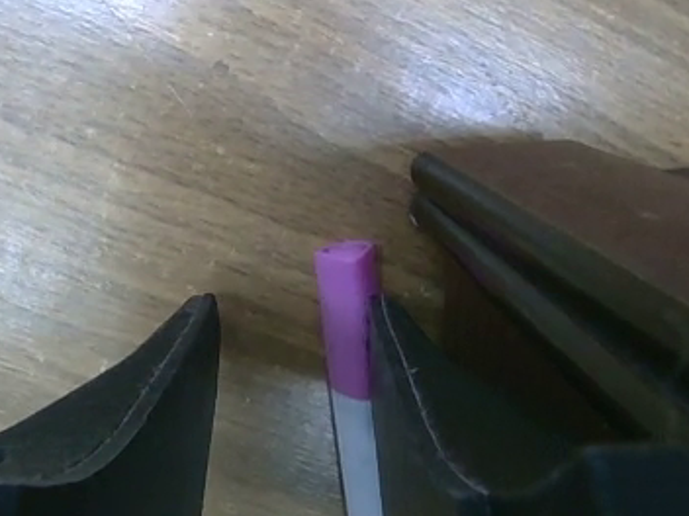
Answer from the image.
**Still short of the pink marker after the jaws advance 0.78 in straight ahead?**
no

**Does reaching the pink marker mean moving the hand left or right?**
right

